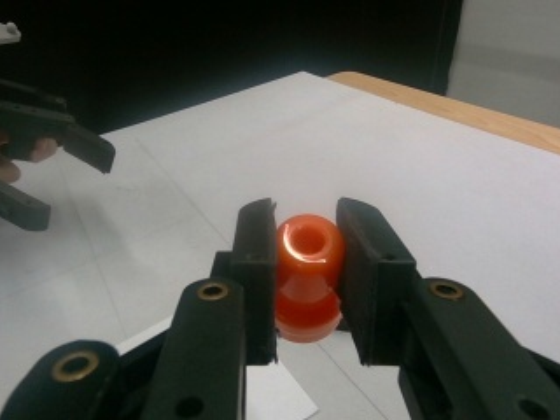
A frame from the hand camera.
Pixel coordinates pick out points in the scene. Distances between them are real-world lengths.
Kindly provide the distance between pixel (483, 237) and pixel (230, 168). A rough figure will do. Tell me briefly. approx 238 millimeters
Depth of pixel (256, 167) from the viewer? A rough figure will do. Tell me briefly. About 388 millimeters.
Depth reading at pixel (230, 147)? A rough figure will do. Tell me briefly. Close to 429 millimeters.
For this image, determine the depth of pixel (230, 168). A rough figure will do. Tell me briefly. About 391 millimeters.
Find how much deeper pixel (511, 161) is than pixel (555, 258) in this image. A rough figure will do. Tell me briefly. 97 millimeters farther.
Is pixel (483, 237) less than 100 millimeters out from the lens? no
